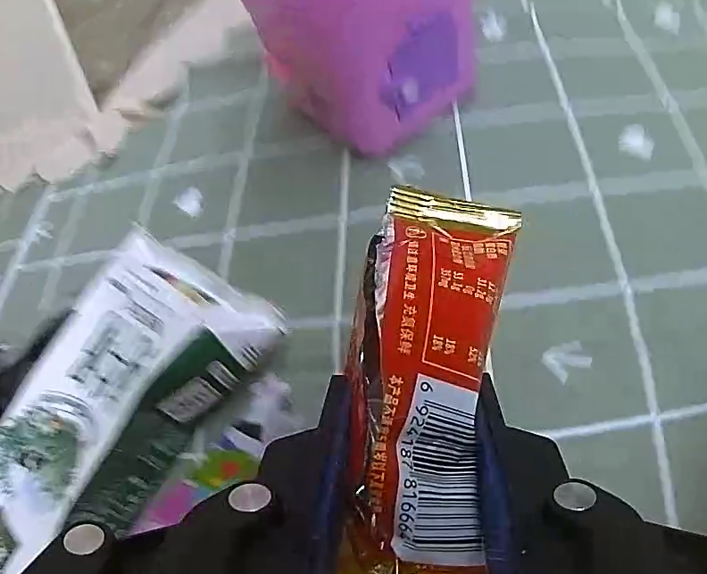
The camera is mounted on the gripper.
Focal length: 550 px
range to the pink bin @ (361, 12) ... 16.7 cm
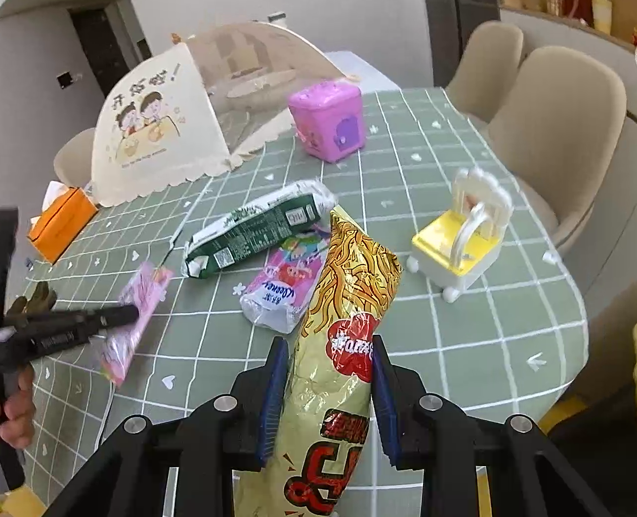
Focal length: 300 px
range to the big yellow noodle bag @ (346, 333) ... 10.5 cm
